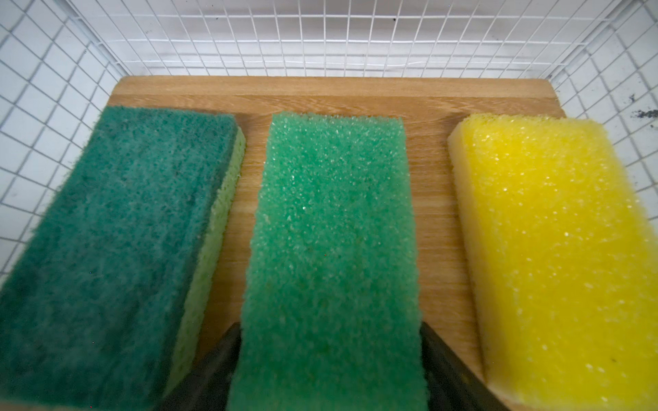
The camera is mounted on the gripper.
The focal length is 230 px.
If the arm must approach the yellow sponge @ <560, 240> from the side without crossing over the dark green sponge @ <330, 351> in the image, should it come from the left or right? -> Right.
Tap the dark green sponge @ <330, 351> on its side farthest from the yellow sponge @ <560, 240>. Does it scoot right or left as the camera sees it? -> Right.
